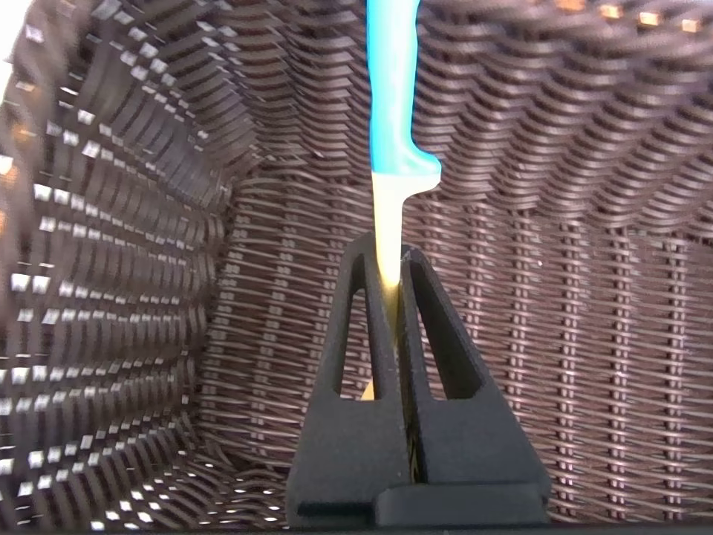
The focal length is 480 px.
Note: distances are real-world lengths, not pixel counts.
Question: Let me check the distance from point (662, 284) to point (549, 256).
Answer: 5.1 cm

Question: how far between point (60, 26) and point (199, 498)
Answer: 15.4 cm

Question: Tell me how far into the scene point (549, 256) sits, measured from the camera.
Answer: 21.4 cm

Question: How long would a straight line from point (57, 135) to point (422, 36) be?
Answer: 10.2 cm

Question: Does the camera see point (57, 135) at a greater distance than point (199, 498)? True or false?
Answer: false

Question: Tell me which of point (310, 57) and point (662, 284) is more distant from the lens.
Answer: point (662, 284)

